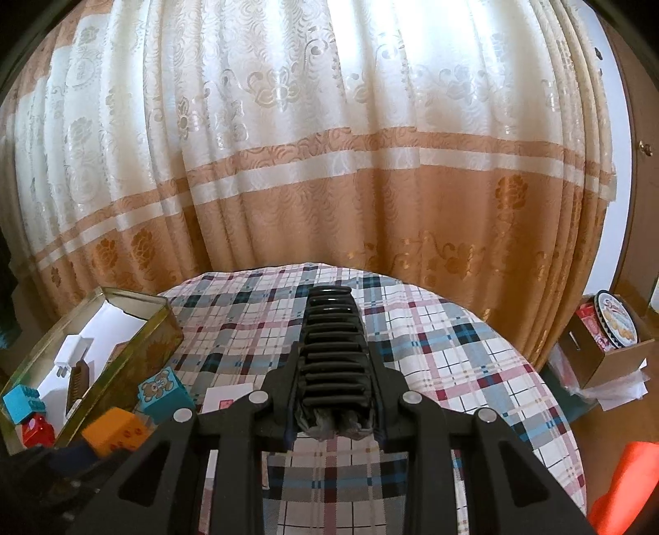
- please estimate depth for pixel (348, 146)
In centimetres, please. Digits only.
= 29.8
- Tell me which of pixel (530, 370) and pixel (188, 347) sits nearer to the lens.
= pixel (530, 370)
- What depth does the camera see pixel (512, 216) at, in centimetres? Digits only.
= 44.3
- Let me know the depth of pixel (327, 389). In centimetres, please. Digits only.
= 8.1
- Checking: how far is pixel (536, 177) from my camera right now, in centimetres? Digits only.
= 34.3
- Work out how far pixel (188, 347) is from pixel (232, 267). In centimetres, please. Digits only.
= 22.2
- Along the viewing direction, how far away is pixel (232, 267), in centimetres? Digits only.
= 44.2
